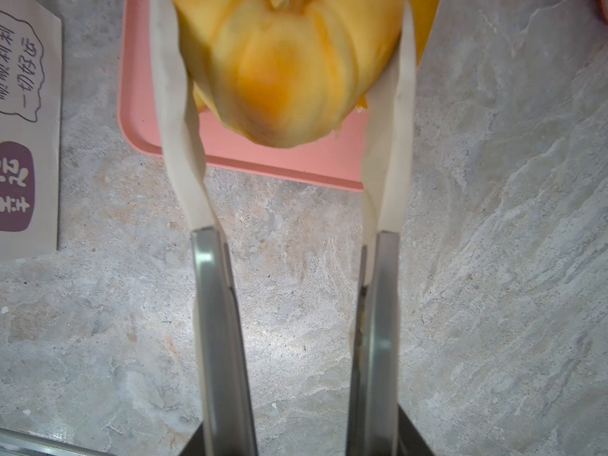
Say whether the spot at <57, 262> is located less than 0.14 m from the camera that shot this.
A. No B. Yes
A
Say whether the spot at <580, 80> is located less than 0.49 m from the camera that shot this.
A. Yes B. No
A
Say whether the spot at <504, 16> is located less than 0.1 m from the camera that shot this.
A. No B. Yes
A
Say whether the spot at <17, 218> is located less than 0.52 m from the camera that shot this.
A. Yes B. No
A
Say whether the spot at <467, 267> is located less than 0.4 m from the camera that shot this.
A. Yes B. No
A
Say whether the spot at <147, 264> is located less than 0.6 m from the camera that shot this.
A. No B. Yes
B
